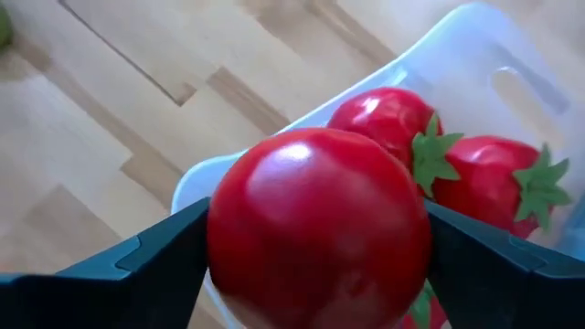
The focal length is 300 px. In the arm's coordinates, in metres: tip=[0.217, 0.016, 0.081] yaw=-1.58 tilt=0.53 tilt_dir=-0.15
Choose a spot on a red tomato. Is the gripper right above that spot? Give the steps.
Red tomato: pixel (318, 227)
Going straight down, the gripper lands at: (318, 215)
Gap right in the image ≈ -0.006 m
Gap up in the image ≈ -0.003 m
Image right, in the arm's axes = (cos(yaw), sin(yaw)) = (cos(-1.58), sin(-1.58)) = (-0.009, -1.000)
Image up, in the arm's axes = (-sin(yaw), cos(yaw)) = (1.000, -0.009)
Move = gap right × image right + gap up × image up = -0.006 × (-0.009, -1.000) + (-0.003) × (1.000, -0.009) = (-0.003, 0.006) m
New position = tip + move = (0.217, 0.016) + (-0.003, 0.006) = (0.214, 0.022) m
Distance to move = √((-0.003)² + 0.006²) = 0.007 m
Lined up (within 0.02 m)? 0.007 < 0.02, so yes
